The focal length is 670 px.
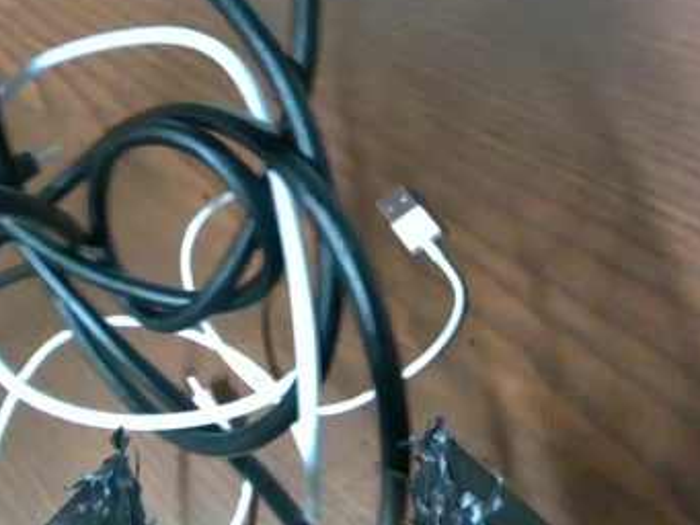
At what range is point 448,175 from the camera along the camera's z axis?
26.8 cm

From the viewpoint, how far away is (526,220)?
0.252 metres

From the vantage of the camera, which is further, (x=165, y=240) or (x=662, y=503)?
(x=165, y=240)

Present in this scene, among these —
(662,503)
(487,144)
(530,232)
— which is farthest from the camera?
(487,144)

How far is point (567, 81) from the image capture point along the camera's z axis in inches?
10.96

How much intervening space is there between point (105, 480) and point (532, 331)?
17.3cm

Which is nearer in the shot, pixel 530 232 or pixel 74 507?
pixel 74 507

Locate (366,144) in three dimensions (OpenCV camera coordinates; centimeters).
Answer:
(0.6, -5.0, 28.5)

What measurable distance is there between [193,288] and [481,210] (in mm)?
116

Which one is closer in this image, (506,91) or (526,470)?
(526,470)

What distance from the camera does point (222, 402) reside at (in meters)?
0.241

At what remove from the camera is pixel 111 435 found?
233mm

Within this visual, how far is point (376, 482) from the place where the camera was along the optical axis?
0.216m

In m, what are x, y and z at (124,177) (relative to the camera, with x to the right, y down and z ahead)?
(-0.108, -0.041, 0.308)

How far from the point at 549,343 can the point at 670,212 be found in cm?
6.3

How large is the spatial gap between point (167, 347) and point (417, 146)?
0.130m

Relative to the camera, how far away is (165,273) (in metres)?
0.275

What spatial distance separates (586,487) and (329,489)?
0.077 meters

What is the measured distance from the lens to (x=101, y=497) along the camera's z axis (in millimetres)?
81

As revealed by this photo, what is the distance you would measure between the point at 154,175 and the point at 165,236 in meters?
0.037

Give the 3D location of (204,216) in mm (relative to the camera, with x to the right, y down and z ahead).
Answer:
(-64, -20, 285)

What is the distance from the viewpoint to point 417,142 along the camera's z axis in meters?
0.280

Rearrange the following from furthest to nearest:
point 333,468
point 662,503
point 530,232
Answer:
point 530,232 > point 333,468 > point 662,503
